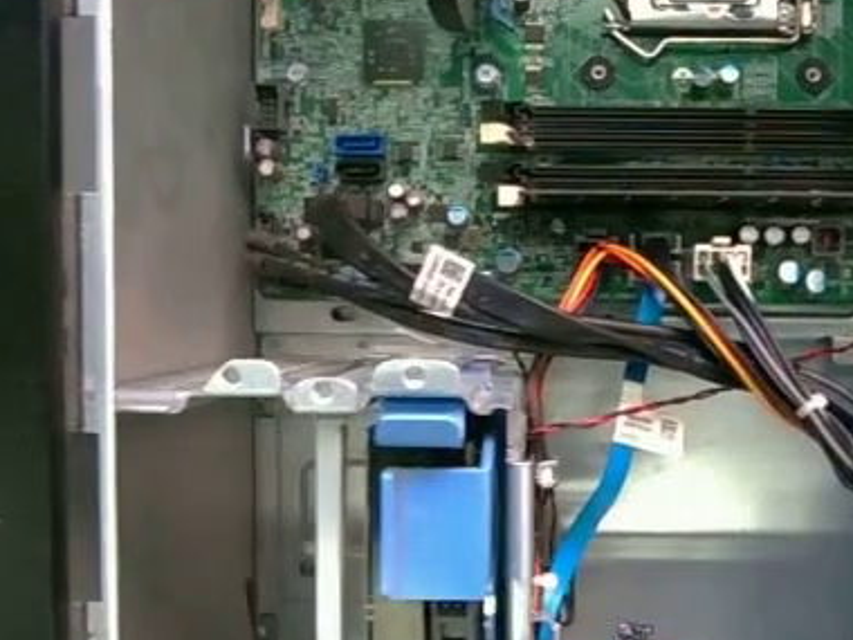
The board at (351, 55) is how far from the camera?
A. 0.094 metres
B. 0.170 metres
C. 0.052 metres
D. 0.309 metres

D.

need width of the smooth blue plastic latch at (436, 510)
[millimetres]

22 millimetres

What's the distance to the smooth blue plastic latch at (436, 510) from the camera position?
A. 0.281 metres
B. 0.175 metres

B.

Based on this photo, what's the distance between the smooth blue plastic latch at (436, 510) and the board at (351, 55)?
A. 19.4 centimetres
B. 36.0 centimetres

A.

